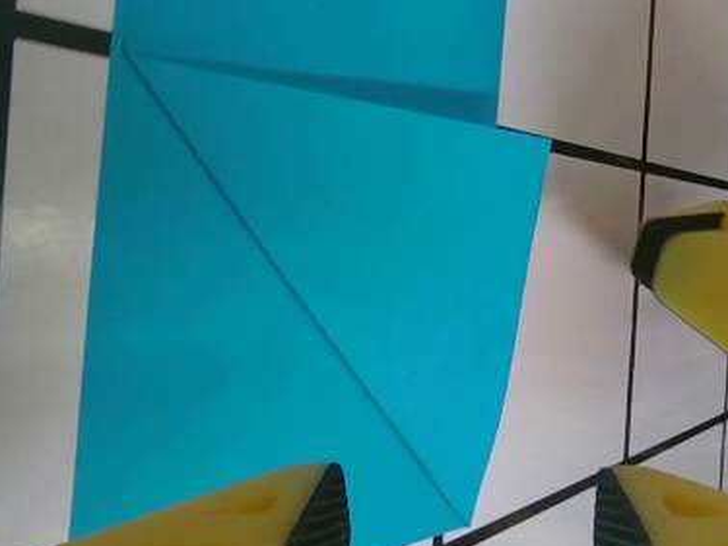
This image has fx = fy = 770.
the spot at (49,98)-to-spot at (243,271) depth gap = 2.6 cm
line length the spot at (243,271) to the spot at (513,412) = 9.5 cm
depth order the spot at (189,292) vs the spot at (598,133) - farther = the spot at (598,133)
the spot at (513,412) camera range = 20.0 cm
the spot at (565,475) camera depth = 22.3 cm
the spot at (548,372) depth = 21.2 cm
